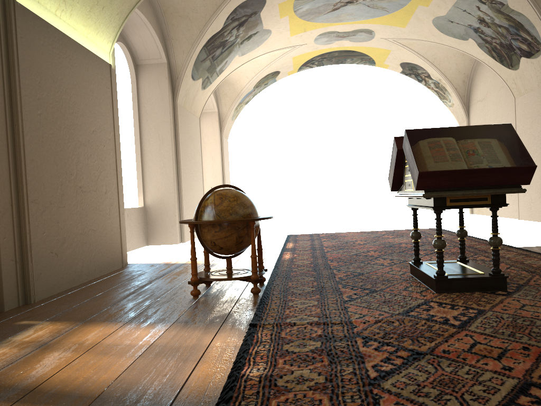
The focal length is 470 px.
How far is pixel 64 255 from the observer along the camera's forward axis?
23.2 feet

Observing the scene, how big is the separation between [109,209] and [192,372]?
601cm

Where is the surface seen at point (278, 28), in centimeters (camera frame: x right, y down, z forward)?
(27, -639, 1626)

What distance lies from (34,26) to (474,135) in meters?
6.03

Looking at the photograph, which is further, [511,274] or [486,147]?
[511,274]

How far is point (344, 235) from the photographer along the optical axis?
44.1ft

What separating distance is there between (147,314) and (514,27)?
45.1 ft

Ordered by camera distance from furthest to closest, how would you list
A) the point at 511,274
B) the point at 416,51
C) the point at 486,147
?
the point at 416,51 → the point at 511,274 → the point at 486,147

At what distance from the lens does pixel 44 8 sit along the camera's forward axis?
6.84m

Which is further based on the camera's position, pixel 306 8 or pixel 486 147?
pixel 306 8

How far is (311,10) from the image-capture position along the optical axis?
1567 centimetres

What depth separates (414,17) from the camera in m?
16.2

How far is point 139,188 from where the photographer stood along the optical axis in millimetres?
13536

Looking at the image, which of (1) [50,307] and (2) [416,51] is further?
(2) [416,51]

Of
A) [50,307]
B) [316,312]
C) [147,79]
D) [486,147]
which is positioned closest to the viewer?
[316,312]

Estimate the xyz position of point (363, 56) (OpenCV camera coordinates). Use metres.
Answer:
(4.26, -7.11, 21.42)

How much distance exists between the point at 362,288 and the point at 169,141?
911 centimetres

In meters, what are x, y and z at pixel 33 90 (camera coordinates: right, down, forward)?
(-3.27, -1.68, 6.45)

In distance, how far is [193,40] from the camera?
13.2 m

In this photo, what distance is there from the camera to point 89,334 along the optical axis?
4.53 metres

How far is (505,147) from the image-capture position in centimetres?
528

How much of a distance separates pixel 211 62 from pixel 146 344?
12.5 metres

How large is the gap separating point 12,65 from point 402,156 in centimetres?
524
